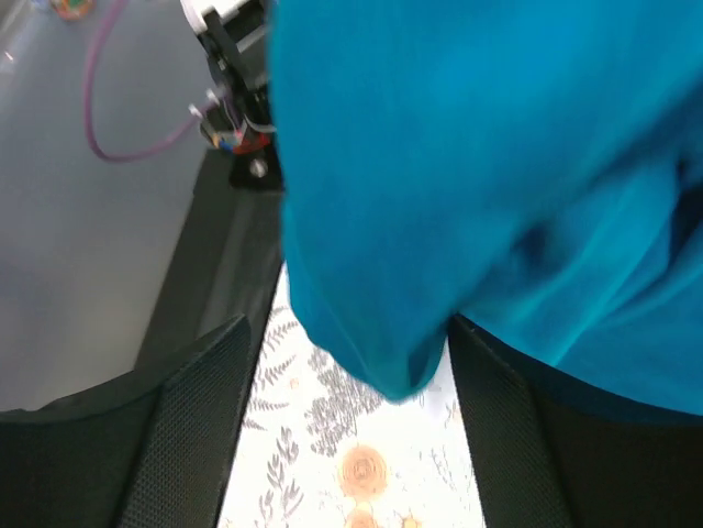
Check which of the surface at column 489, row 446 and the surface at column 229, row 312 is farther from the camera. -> the surface at column 229, row 312
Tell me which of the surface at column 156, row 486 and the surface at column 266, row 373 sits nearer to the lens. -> the surface at column 156, row 486
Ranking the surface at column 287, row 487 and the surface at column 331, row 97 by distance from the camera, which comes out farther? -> the surface at column 287, row 487
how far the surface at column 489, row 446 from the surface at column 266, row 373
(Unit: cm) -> 30.5cm
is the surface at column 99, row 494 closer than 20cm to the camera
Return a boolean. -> true
